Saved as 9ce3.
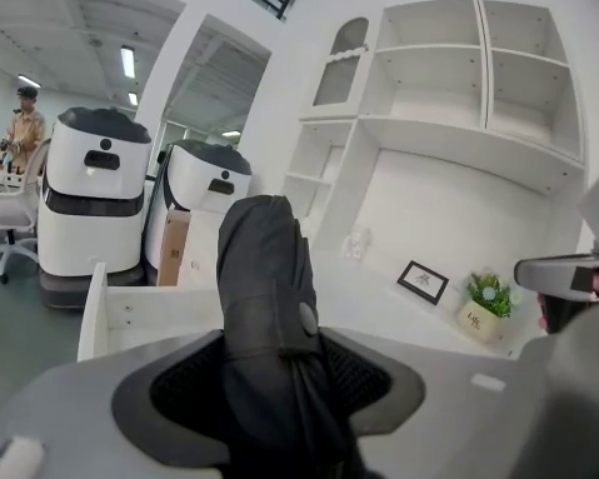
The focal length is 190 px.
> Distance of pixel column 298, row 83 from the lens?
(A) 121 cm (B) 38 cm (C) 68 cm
A
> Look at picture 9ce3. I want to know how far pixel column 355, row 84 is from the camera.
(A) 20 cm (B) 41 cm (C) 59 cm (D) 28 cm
C
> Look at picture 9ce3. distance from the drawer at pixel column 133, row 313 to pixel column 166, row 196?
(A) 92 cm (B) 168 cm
A
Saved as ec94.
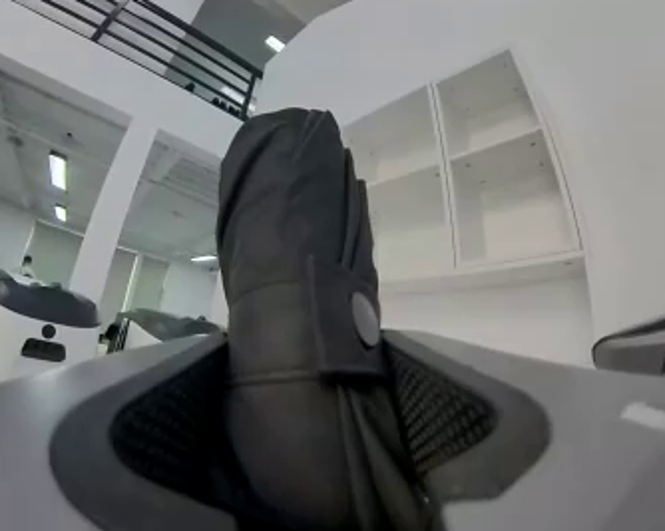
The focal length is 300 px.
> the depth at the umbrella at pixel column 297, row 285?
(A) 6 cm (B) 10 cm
B
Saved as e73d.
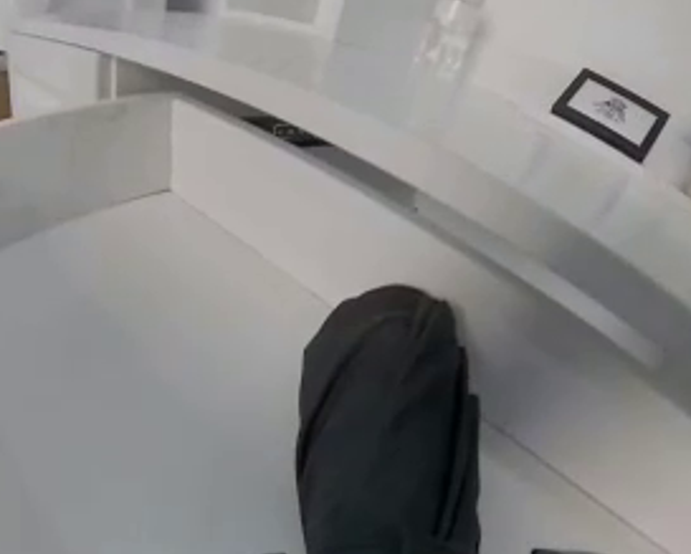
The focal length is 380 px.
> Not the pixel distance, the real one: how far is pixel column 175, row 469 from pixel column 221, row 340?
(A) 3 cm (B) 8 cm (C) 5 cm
B
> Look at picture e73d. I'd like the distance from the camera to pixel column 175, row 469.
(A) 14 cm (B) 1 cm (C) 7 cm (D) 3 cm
A
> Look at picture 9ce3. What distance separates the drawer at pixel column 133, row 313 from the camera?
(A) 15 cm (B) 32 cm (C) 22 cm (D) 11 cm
C
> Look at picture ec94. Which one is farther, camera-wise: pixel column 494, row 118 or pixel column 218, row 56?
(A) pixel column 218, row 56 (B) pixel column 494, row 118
A
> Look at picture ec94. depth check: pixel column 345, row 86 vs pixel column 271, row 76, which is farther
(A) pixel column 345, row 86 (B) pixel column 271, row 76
B
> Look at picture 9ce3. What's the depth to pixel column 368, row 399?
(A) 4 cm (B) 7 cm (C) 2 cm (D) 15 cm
B
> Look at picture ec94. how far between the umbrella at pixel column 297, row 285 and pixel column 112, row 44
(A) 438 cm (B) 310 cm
B
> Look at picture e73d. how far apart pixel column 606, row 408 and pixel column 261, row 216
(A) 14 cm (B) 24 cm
B
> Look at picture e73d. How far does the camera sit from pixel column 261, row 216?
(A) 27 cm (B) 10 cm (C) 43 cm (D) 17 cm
A
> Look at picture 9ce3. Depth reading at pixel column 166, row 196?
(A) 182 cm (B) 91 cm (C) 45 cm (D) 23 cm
B
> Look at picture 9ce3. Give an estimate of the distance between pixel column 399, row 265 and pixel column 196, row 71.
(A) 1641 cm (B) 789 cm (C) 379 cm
C
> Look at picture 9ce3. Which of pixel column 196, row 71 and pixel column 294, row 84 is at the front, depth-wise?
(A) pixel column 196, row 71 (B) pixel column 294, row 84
B
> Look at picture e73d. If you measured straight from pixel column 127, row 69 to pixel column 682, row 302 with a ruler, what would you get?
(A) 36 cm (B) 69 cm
A
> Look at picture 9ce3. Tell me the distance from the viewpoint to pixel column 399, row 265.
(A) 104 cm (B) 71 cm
B
